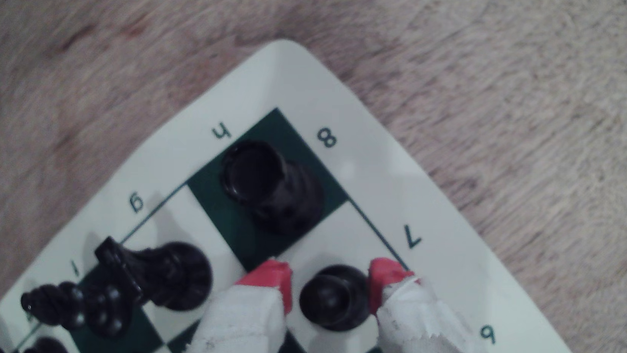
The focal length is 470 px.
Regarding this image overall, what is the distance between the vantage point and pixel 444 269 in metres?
0.124

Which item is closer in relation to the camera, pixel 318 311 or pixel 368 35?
pixel 318 311

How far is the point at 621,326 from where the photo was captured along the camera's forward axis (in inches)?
4.23

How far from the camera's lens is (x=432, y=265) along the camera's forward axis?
0.125 metres

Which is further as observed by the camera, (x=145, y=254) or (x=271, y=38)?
(x=271, y=38)

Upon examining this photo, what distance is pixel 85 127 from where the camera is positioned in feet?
0.535

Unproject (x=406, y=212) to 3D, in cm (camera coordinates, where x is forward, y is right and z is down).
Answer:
(13.1, 2.6, 1.0)

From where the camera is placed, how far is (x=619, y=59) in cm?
12.7

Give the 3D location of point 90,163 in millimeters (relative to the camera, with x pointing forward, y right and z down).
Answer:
(158, -84, -5)

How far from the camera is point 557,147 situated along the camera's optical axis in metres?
0.126

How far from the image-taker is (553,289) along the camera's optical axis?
0.382 ft

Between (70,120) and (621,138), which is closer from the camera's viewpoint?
(621,138)

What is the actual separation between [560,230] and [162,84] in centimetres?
14.2

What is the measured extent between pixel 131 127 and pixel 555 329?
156 mm

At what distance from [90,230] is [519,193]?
144 millimetres

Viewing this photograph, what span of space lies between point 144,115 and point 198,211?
0.144 feet

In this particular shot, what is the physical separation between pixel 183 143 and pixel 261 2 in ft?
0.191

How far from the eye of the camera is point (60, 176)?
161 millimetres

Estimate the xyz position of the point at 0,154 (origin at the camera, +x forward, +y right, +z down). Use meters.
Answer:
(0.174, -0.151, -0.011)

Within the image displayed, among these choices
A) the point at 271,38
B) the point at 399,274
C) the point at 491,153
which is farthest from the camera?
the point at 271,38

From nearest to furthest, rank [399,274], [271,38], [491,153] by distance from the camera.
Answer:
[399,274], [491,153], [271,38]

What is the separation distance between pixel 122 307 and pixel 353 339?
76mm

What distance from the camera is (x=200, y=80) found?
156 millimetres
